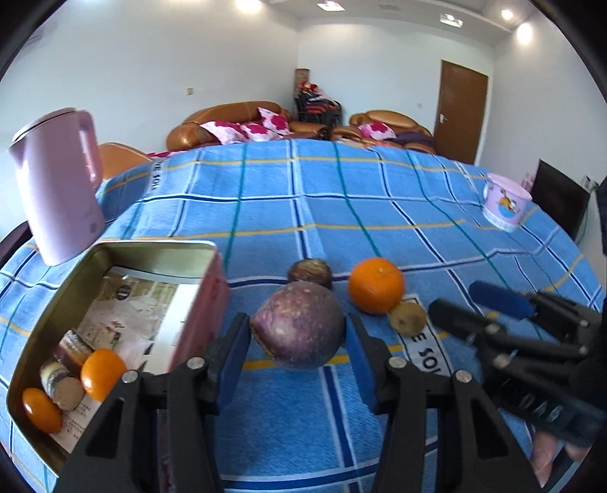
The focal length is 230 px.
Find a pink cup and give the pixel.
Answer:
(507, 207)

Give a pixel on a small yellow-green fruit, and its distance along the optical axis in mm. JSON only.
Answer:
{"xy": [408, 317], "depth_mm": 149}

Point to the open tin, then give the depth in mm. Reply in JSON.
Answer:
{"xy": [159, 247], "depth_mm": 172}

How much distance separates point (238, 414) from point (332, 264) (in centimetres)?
15.3

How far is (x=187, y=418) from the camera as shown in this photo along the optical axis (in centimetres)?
4.9

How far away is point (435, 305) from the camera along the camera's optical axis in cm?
12.0

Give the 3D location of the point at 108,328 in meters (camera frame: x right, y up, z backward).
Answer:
(-0.166, -0.061, -0.147)

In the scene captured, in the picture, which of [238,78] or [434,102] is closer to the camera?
[238,78]

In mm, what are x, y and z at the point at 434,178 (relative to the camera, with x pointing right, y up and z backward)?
(266, 157, -371)

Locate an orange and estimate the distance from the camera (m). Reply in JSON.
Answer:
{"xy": [376, 285], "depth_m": 0.160}

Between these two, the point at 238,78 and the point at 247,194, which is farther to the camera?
the point at 238,78

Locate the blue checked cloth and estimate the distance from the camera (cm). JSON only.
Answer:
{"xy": [342, 212], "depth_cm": 29.4}

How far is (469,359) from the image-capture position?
135 mm

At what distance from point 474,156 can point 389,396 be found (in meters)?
4.57

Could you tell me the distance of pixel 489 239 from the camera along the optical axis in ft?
0.84

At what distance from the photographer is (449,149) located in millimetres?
3050

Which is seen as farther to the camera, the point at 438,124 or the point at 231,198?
the point at 438,124

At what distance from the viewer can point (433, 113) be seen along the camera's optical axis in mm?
2834

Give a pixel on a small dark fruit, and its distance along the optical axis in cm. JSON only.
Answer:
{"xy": [310, 272], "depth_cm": 18.3}

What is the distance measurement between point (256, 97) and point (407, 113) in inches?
97.85

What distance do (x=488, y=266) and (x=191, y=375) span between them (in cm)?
31.1

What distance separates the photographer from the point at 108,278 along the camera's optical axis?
0.18 m

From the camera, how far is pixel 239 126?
213.7 cm
